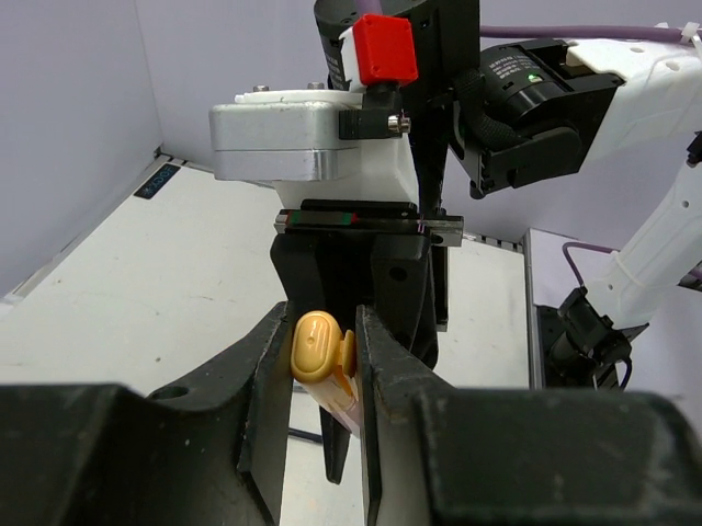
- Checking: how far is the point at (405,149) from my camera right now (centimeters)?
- It's roughly 15.8 centimeters from the lens.
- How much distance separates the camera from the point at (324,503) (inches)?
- About 17.7 inches from the camera.
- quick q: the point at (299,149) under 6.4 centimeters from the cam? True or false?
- False
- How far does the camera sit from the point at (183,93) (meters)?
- 0.802 meters from the camera.
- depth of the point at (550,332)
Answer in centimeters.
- I'd estimate 62.4 centimeters.
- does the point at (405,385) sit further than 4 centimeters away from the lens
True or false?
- True
